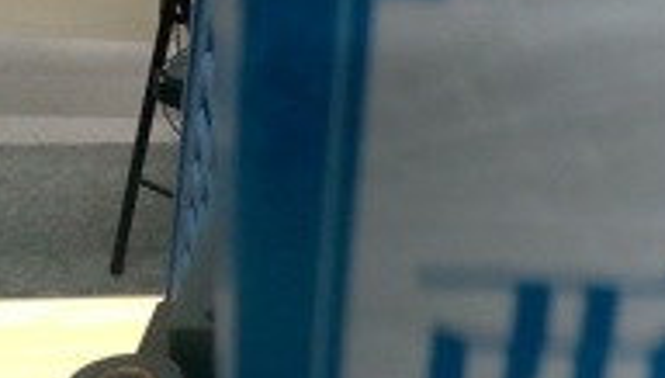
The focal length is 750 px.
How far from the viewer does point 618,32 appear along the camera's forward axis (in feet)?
0.163

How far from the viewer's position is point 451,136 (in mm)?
52

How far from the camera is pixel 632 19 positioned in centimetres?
4.9

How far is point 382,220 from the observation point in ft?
0.175

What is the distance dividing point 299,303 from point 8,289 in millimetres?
1367

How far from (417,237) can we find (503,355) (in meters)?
0.011

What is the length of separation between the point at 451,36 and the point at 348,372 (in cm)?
2.6

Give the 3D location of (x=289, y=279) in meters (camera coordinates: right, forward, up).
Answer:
(-0.003, 0.055, -0.007)

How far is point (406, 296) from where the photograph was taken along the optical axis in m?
0.055

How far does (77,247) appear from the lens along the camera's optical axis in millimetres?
1405

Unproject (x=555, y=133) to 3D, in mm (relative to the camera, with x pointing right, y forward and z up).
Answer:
(15, 52, 4)

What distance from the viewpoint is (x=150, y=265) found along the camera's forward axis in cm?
140.9

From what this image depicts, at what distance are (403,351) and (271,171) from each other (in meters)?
0.017

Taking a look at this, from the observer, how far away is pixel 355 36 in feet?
0.164

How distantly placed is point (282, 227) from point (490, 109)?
0.054 ft

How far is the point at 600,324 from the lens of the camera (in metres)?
0.055

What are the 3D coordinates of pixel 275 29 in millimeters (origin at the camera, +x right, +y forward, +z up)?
(-4, 50, 11)
